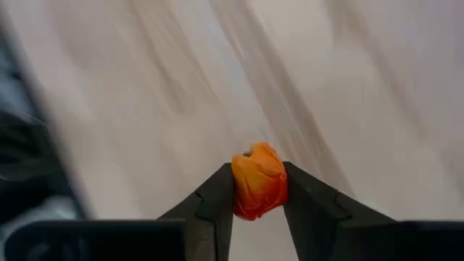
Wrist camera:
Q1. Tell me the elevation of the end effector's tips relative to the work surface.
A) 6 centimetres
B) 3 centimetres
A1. B

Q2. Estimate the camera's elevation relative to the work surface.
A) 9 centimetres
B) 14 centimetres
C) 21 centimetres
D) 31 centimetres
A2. B

